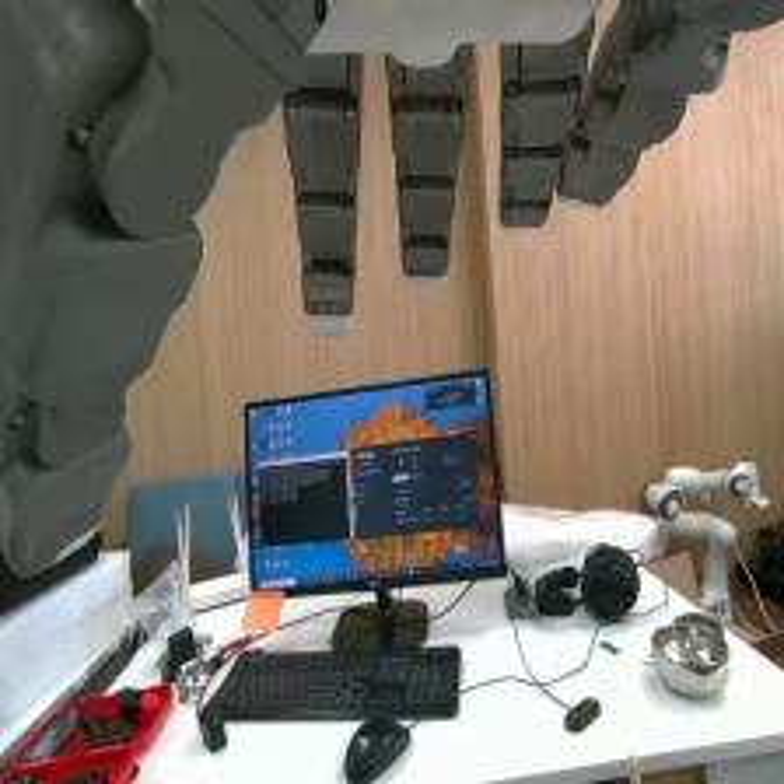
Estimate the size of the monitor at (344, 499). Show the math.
Actual size ≈ 54.6 cm
Opposite edges: (248, 509), (499, 484)
Size in pixels = √((499 - 248)² + (509 - 484)²) = 252 px
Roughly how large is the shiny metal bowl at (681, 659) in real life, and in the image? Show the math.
Actual size ≈ 10.8 cm
Opposite edges: (654, 666), (725, 648)
Size in pixels = √((725 - 654)² + (666 - 648)²) = 73 px
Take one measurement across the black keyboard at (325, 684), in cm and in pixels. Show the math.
Actual size ≈ 43.9 cm
Opposite edges: (221, 687), (459, 682)
Size in pixels = √((459 - 221)² + (687 - 682)²) = 238 px
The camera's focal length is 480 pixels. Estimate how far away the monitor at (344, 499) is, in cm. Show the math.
Distance = focal length × actual size / size in pixels = 480 × 54.6 / 252 = 104.0 cm
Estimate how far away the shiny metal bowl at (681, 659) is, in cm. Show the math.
Distance = focal length × actual size / size in pixels = 480 × 10.8 / 73 = 71.0 cm
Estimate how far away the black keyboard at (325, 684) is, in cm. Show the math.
Distance = focal length × actual size / size in pixels = 480 × 43.9 / 238 = 88.5 cm
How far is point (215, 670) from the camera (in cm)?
97.4
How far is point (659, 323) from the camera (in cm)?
265.7
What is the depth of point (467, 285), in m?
2.702
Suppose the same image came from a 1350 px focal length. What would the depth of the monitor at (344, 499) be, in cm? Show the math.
Distance = focal length × actual size / size in pixels = 1350 × 54.6 / 252 = 292.5 cm
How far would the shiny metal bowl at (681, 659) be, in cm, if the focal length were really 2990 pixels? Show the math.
Distance = focal length × actual size / size in pixels = 2990 × 10.8 / 73 = 442.4 cm
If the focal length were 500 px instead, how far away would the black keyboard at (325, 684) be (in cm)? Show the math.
Distance = focal length × actual size / size in pixels = 500 × 43.9 / 238 = 92.2 cm
